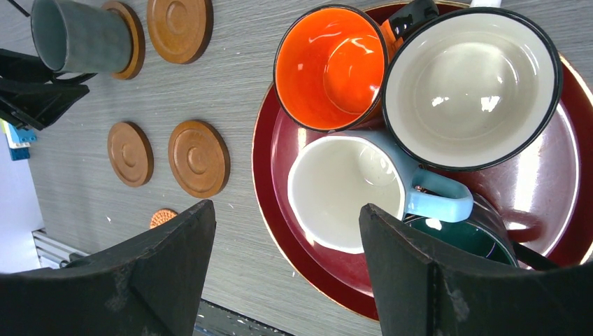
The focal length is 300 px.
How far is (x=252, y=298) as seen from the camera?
0.441 meters

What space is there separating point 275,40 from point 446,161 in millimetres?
228

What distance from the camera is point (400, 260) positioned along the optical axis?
94 mm

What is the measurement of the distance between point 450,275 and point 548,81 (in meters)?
0.145

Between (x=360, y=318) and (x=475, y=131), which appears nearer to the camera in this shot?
(x=475, y=131)

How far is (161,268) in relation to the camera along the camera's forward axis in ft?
0.293

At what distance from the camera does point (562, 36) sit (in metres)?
0.214

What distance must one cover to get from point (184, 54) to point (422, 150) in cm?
32.1

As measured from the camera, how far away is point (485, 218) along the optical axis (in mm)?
201

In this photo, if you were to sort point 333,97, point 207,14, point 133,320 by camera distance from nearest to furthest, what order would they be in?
point 133,320, point 333,97, point 207,14

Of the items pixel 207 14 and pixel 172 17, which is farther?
pixel 172 17

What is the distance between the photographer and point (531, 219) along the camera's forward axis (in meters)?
0.245

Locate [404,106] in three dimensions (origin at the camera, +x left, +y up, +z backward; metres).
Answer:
(-0.073, 0.043, -0.197)

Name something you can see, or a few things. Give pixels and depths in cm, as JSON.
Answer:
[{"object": "red tray", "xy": [276, 150], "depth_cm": 35.5}, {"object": "brown coaster", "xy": [136, 39], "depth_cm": 42.2}, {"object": "blue-handled mug", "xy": [342, 189], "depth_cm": 24.2}]

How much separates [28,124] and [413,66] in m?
0.486

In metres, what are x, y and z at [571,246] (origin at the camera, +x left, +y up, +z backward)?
(-0.211, -0.056, -0.226)

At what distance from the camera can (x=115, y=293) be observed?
0.067 meters

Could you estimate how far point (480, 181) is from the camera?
0.258 m
